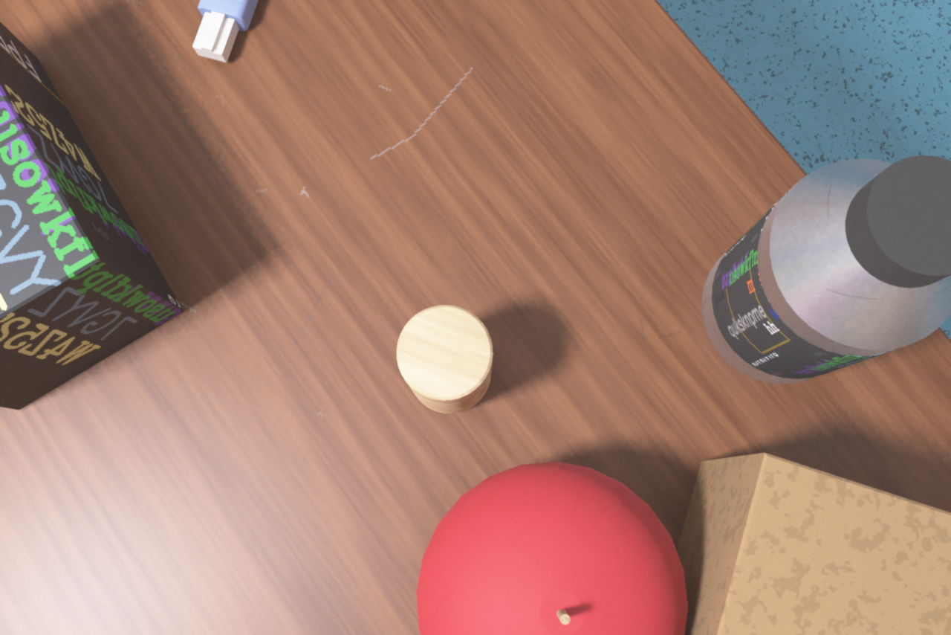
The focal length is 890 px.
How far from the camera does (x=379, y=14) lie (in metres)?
0.346

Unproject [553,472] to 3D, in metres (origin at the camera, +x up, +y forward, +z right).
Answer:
(-0.045, 0.260, 0.023)

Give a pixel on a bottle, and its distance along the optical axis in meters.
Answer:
[836,271], 0.231 meters

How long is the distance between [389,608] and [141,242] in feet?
0.517

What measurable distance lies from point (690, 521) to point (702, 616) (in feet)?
0.169

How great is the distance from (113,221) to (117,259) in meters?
0.033

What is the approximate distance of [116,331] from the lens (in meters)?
0.304

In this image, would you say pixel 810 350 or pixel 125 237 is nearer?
pixel 810 350

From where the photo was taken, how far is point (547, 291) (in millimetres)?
325

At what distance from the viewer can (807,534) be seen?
23.7 cm

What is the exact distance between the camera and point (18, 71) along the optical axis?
0.297 meters

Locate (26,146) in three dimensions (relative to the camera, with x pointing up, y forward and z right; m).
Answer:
(0.049, 0.258, -0.130)

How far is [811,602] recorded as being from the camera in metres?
0.234

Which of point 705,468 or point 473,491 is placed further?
point 705,468

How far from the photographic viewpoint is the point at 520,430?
12.41 inches

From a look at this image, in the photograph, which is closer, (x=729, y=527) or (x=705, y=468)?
(x=729, y=527)

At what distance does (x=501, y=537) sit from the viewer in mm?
242

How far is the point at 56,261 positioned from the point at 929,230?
0.753ft
